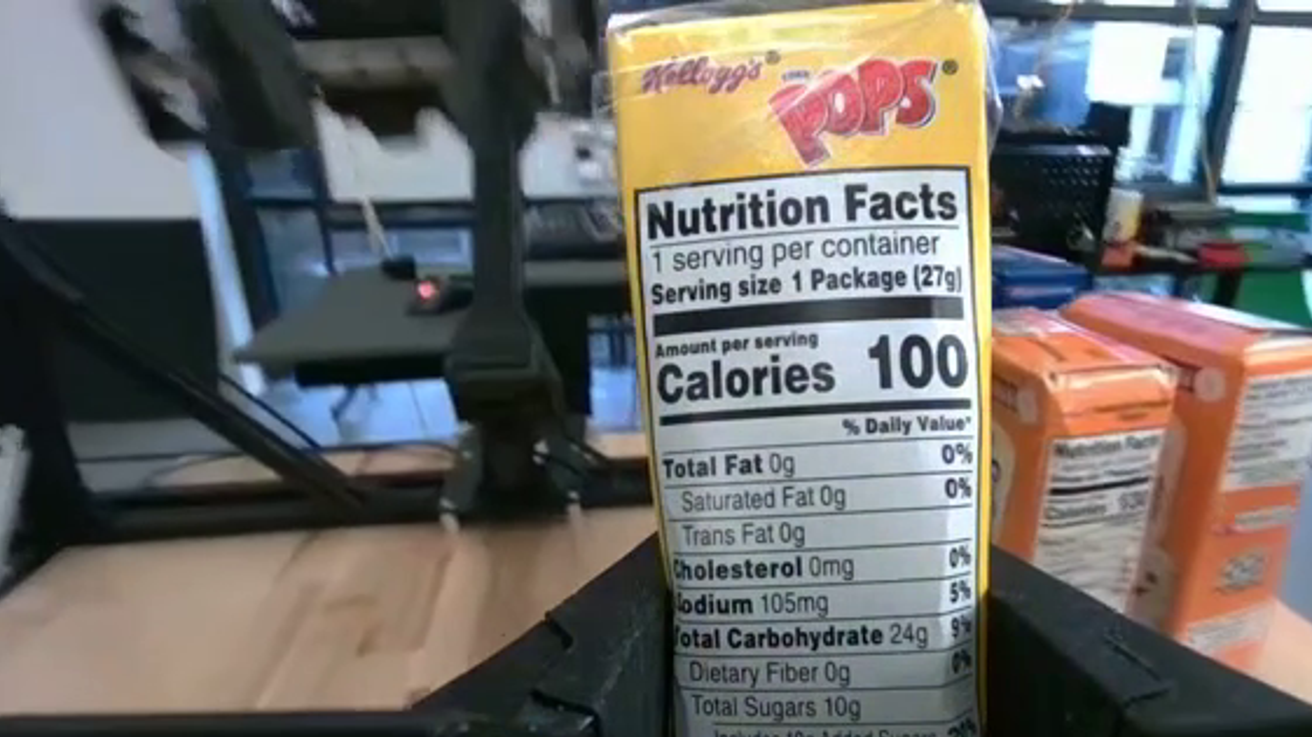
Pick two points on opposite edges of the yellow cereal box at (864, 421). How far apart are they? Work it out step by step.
Actual span ≈ 3.6 cm
Edges: (648, 427), (984, 419)
Span in pixels = sqrt((984 - 648)^2 + (427 - 419)^2) = 336 px
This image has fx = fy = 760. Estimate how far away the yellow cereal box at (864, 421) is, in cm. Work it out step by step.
Depth = focal length * actual span / span in pixels = 760 * 3.6 / 336 = 8.1 cm
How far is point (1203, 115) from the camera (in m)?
3.539
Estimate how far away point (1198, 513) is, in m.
0.224
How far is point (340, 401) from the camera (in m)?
0.945
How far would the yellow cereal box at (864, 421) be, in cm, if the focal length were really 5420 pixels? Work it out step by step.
Depth = focal length * actual span / span in pixels = 5420 * 3.6 / 336 = 58.1 cm
